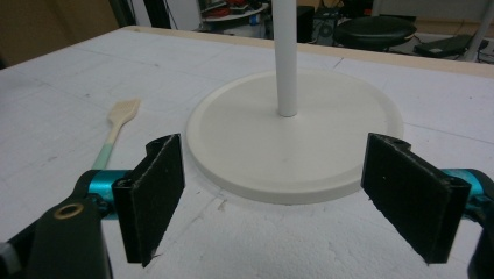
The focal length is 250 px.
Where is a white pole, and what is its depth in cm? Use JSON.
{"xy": [287, 101], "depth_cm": 24.1}
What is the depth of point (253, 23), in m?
2.527
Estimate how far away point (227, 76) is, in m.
0.366
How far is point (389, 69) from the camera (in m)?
0.323
